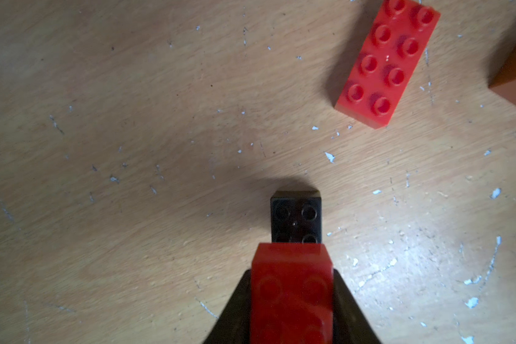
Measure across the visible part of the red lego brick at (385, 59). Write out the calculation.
Real size: about 3.1 cm
Edge pixels: (361, 48), (412, 72)
Size in pixels = sqrt((412 - 361)^2 + (72 - 48)^2) = 56 px
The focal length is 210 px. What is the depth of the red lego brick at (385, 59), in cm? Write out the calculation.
Depth = focal length * real size / size in pixels = 210 * 3.1 / 56 = 11.6 cm
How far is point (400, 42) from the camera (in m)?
0.116
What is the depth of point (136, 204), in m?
0.158
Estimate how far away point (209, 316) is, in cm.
15.9
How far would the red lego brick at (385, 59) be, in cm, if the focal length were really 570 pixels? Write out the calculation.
Depth = focal length * real size / size in pixels = 570 * 3.1 / 56 = 31.6 cm
